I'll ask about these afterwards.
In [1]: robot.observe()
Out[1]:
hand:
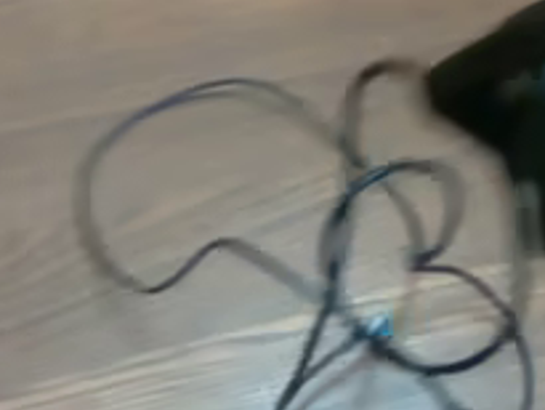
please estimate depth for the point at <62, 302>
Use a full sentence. The point at <62, 302> has a depth from the camera of 621 mm.
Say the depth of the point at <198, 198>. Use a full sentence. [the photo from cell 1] Relative to the camera, the point at <198, 198> sits at a depth of 674 mm.
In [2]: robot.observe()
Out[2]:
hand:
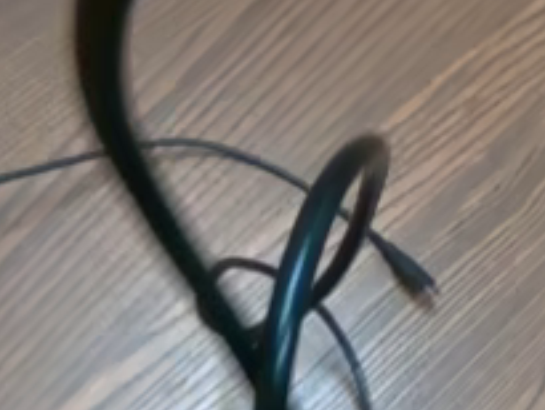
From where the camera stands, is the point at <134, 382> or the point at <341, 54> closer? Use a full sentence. Comparing the point at <134, 382> with the point at <341, 54>, the nearer to the camera is the point at <134, 382>.
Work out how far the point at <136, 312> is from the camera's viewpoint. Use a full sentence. The camera is separated from the point at <136, 312> by 461 mm.
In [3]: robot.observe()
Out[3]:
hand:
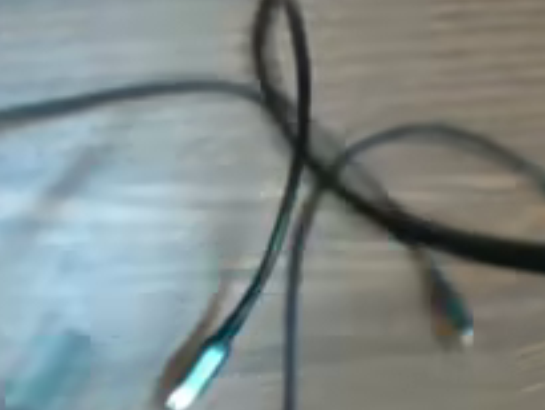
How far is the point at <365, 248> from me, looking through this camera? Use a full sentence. The point at <365, 248> has a depth from the camera of 412 mm.
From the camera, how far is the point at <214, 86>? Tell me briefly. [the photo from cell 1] The depth of the point at <214, 86> is 737 mm.
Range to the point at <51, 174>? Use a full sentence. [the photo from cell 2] The distance from the camera to the point at <51, 174> comes out to 497 mm.
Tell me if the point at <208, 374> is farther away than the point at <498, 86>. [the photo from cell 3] No
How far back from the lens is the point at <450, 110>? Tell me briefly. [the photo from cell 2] The point at <450, 110> is at a depth of 514 mm.
